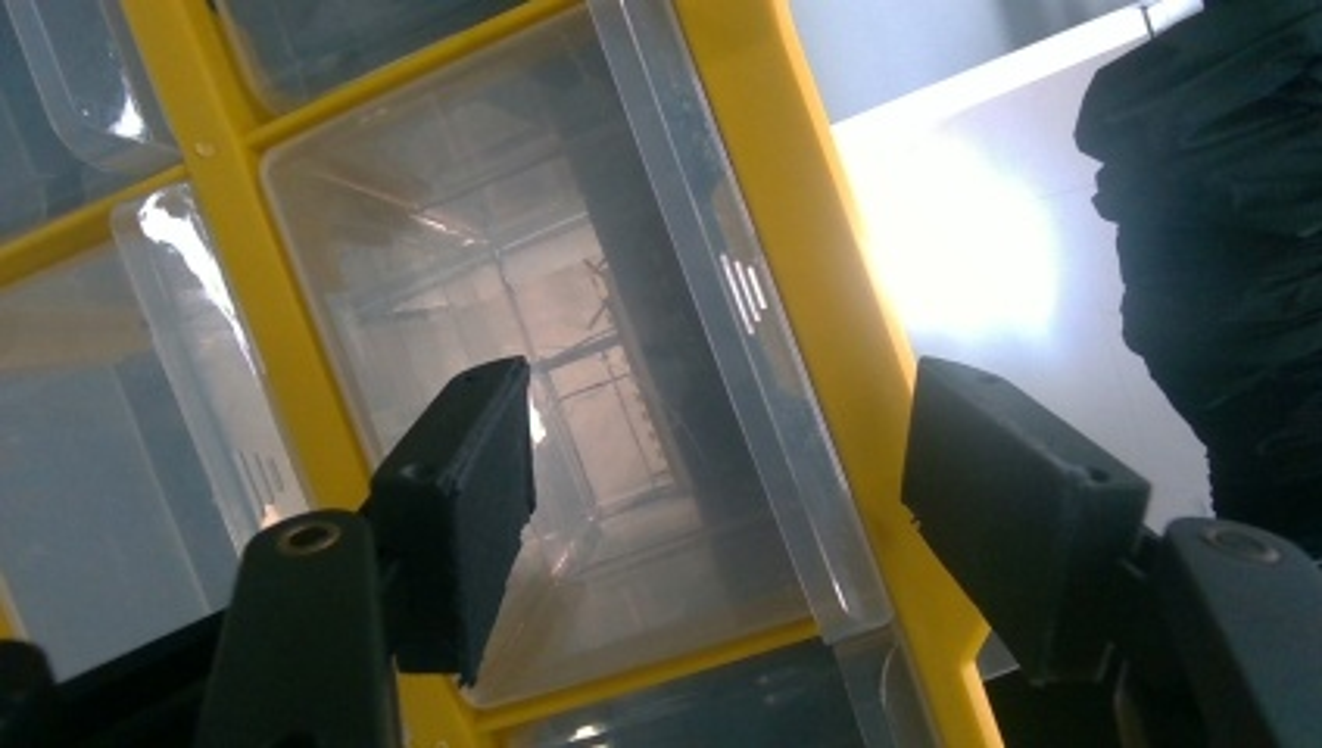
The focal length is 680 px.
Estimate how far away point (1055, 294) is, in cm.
151.7
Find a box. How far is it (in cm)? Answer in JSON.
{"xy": [512, 154], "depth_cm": 12.7}
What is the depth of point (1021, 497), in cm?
7.2
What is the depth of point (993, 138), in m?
1.496
